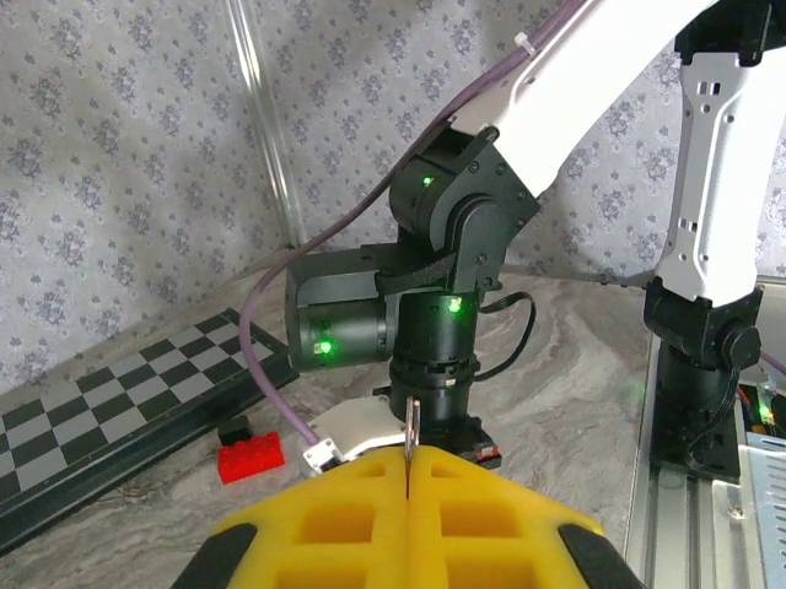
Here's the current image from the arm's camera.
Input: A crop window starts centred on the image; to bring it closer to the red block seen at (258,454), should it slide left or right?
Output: left
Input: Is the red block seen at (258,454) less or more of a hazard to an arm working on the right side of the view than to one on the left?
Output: less
